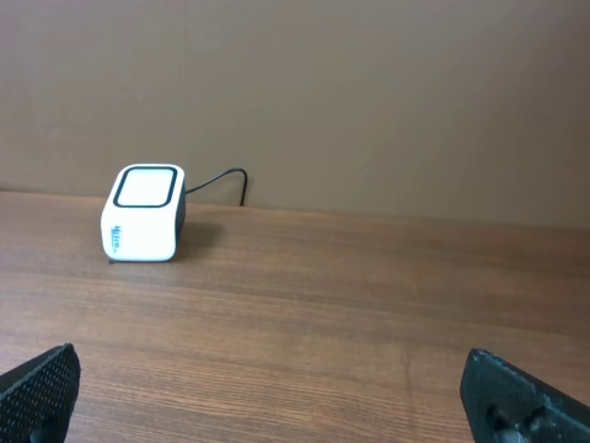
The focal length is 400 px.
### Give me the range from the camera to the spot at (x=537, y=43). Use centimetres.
52.0cm

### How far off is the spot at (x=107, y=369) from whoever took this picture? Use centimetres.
32.8cm

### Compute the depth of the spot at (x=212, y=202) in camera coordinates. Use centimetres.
65.6cm

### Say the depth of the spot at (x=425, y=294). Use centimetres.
45.2cm

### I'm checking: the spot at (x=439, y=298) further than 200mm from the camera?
yes

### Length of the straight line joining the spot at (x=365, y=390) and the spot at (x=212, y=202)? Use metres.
0.418m

